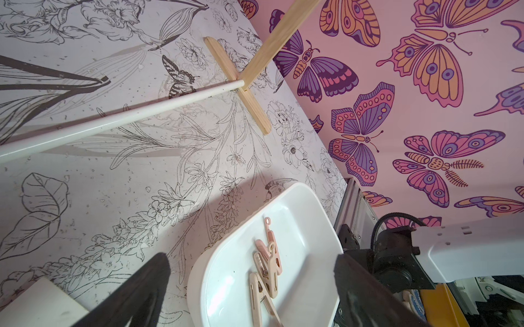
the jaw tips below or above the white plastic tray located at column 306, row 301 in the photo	Above.
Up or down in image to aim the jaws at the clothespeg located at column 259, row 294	Down.
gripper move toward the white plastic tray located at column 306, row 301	80 millimetres to the right, 213 millimetres down, 93 millimetres forward.
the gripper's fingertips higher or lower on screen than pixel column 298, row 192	Lower.
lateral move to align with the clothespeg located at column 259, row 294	8 millimetres to the right.
